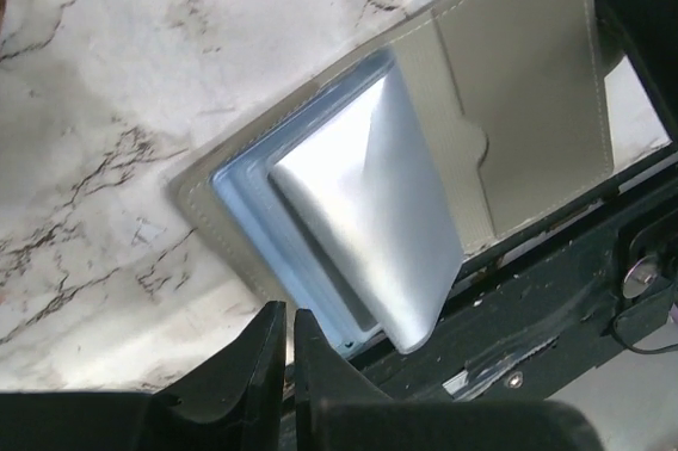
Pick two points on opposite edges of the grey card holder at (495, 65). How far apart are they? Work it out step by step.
Real size ≈ 17.1 cm
Opposite edges: (254, 289), (597, 50)
Size in the image = √((597 − 254)² + (289 − 50)²) = 418 px
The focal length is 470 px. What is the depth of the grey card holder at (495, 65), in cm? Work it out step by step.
Distance = focal length × real size ÷ size in the image = 470 × 17.1 ÷ 418 = 19.2 cm
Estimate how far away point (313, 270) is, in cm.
16.6
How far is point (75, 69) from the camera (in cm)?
12.5
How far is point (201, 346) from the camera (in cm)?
18.4
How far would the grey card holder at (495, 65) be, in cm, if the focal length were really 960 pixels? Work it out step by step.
Distance = focal length × real size ÷ size in the image = 960 × 17.1 ÷ 418 = 39.3 cm
